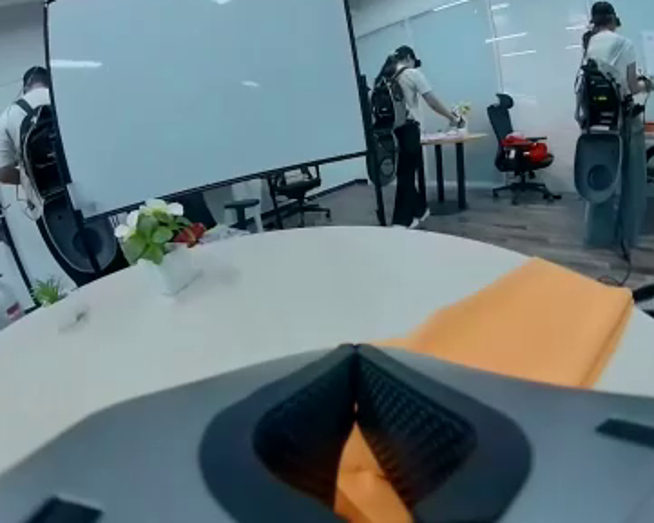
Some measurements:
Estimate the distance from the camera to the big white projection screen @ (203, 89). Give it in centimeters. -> 79.8
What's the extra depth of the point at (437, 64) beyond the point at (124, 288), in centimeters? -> 216.9
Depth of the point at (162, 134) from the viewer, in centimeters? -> 82.5
